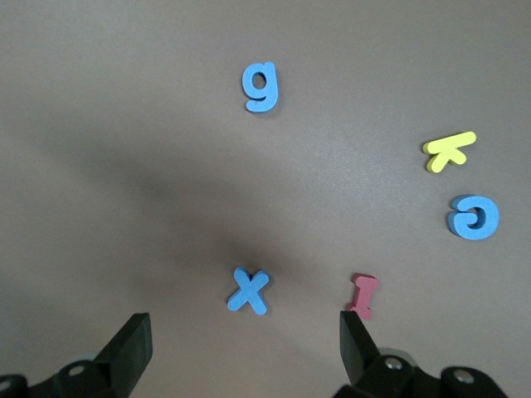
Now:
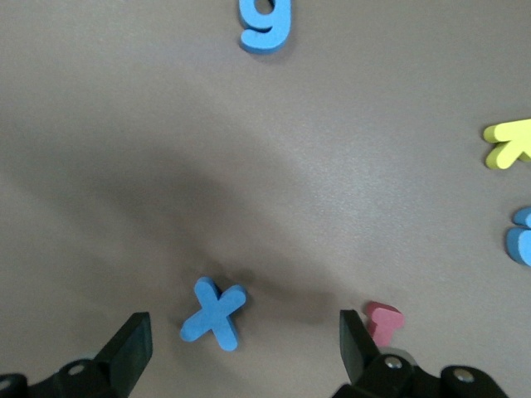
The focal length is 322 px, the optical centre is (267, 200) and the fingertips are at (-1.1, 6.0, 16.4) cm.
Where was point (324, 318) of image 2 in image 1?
[325, 288]
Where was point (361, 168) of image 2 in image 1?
[338, 182]
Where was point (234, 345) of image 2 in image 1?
[264, 311]
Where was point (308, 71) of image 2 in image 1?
[294, 120]
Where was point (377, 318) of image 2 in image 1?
[360, 284]
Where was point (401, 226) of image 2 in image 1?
[371, 219]
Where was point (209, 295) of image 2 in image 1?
[244, 279]
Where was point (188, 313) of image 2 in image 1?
[231, 292]
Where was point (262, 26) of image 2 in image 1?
[259, 96]
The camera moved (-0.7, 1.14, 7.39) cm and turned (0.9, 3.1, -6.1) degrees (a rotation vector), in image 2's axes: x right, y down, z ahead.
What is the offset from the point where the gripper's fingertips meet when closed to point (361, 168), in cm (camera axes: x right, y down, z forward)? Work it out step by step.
Match in image 1: (338, 182)
Lens distortion: small
Without the rotation = (338, 182) rotated by (-0.9, -3.1, 6.1) degrees = (321, 194)
Shift in x = 321 − 361 = -40 px
Pixels from centre = 321 − 267 = 54 px
Depth = (focal length × move right − pixels from centre × move ahead) ÷ shift = (322 × (-0.7) − 54 × 7.39) ÷ (-40) = (-225.4 − 399.06) ÷ (-40) = -624.46 ÷ (-40) = 15.6 cm
Right of the camera = (x − centre x) × depth ÷ focal length = (361 − 267) × 15.6 ÷ 322 = 4.6 cm
Down from the camera = (y − centre y) × depth ÷ focal length = (168 − 200) × 15.6 ÷ 322 = -1.6 cm
From the fingertips = (right, down, depth) − fingertips = (4.6, -1.6, 15.6) − (-1.1, 6.0, 16.4) = (5.7, -7.6, -0.8) cm
Is that point where the fingertips would close? no
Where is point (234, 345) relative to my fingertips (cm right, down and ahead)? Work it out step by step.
Match in image 1: (264, 311)
Lens distortion: small
Without the rotation = (264, 311) rotated by (-0.9, -3.1, 6.1) degrees = (234, 315)
Shift in y = 315 − 345 = -30 px
Pixels from centre = 315 − 200 = 115 px
Depth = (focal length × move down − pixels from centre × move ahead) ÷ shift = (322 × 1.14 − 115 × 7.39) ÷ (-30) = (367.08 − 849.85) ÷ (-30) = -482.77 ÷ (-30) = 16.1 cm
Right of the camera = (x − centre x) × depth ÷ focal length = (234 − 267) × 16.1 ÷ 322 = -1.7 cm
Down from the camera = (y − centre y) × depth ÷ focal length = (345 − 200) × 16.1 ÷ 322 = 7.2 cm
From the fingertips = (right, down, depth) − fingertips = (-1.7, 7.2, 16.1) − (-1.1, 6.0, 16.4) = (-0.6, 1.2, -0.3) cm
Is that point where the fingertips would close? maybe
